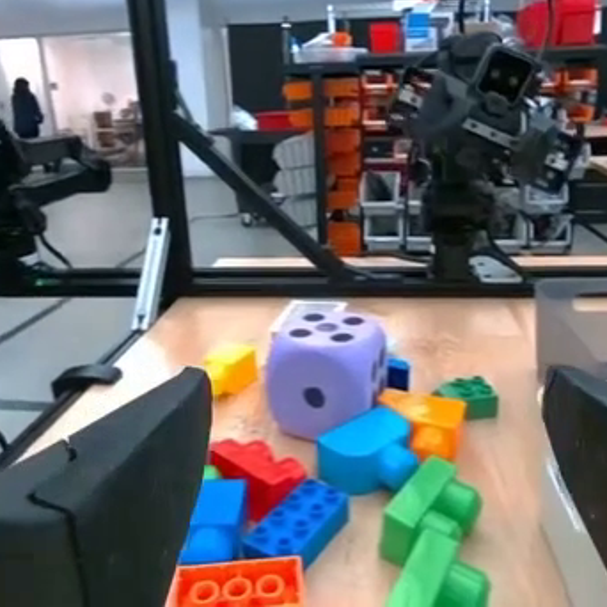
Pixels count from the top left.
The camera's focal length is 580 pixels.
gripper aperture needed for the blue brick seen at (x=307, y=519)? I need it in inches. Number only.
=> 1.4
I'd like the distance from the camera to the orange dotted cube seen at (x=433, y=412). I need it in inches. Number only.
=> 16.1
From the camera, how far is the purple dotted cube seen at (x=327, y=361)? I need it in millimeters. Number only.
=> 411
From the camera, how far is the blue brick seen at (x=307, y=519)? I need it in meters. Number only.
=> 0.328
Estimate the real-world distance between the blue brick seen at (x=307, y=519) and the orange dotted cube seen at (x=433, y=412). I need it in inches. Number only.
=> 5.0
